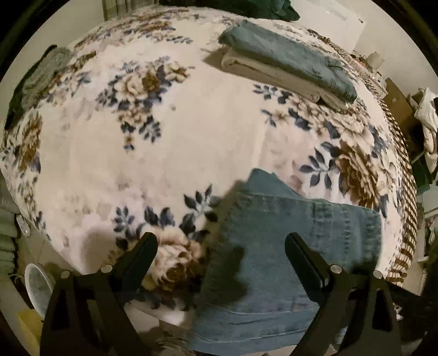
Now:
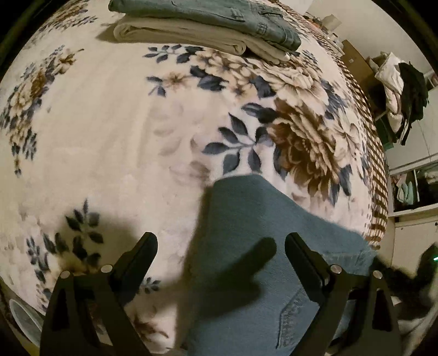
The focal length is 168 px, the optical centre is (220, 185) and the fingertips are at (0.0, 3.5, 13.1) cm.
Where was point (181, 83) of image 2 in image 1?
[284, 120]
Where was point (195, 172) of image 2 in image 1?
[293, 182]
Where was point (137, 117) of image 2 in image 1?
[257, 137]
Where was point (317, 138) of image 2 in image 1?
[366, 171]
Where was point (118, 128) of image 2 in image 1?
[241, 139]
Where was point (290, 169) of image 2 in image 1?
[348, 190]
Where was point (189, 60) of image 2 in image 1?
[285, 102]
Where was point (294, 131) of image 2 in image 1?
[351, 164]
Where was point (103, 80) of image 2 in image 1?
[223, 100]
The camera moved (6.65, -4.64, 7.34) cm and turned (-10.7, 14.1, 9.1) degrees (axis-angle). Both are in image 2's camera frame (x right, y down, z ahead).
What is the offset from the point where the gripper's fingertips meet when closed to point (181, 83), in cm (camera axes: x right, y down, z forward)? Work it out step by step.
In image 1: (284, 120)
Lens distortion: too large to triangulate
Estimated depth: about 16.2 cm
Right of the camera: about -4.6 cm
Down from the camera: about -11.6 cm
Offset = (right, down, depth) - fingertips = (-4.6, -11.6, 16.2) - (0.0, 3.5, 13.1) = (-4.6, -15.1, 3.1) cm
Between the fingers? no
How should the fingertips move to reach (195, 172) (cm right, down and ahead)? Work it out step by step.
In image 1: (293, 182)
Lens distortion: too large to triangulate
Estimated depth: about 15.8 cm
Right of the camera = (x - centre x) * depth / focal length = (195 - 220) * 15.8 / 168 = -2.4 cm
Down from the camera = (y - centre y) * depth / focal length = (172 - 185) * 15.8 / 168 = -1.2 cm
Offset = (right, down, depth) - fingertips = (-2.4, -1.2, 15.8) - (0.0, 3.5, 13.1) = (-2.4, -4.7, 2.7) cm
Between the fingers? no
